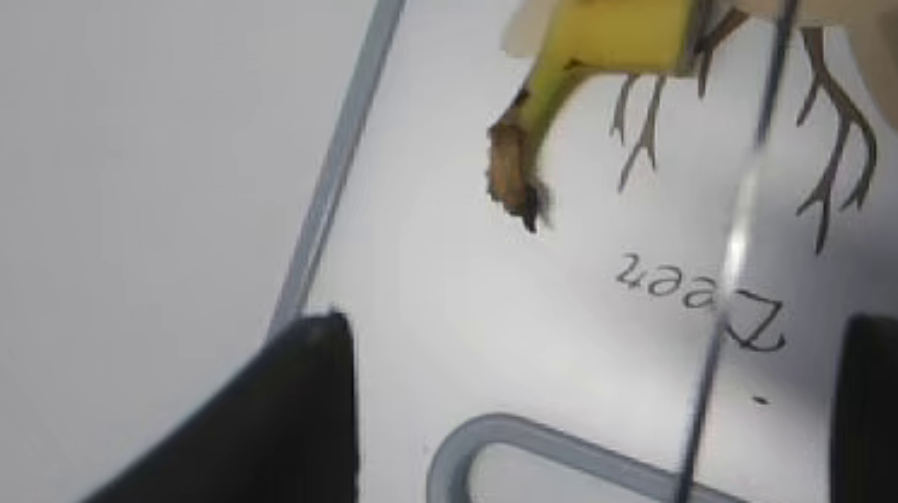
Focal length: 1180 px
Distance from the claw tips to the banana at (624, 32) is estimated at 18.5 cm.
